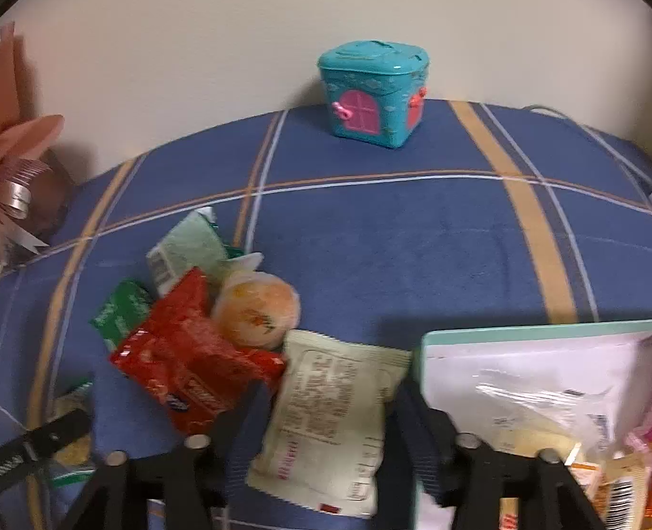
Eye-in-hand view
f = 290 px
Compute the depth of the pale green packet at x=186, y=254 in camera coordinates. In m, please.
0.17 m.
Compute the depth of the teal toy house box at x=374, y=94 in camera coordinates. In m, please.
0.20 m.
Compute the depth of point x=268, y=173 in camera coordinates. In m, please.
0.24 m.
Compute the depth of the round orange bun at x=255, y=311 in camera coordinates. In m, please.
0.14 m.
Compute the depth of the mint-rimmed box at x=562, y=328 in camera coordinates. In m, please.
0.11 m.
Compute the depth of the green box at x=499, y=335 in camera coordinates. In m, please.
0.11 m.
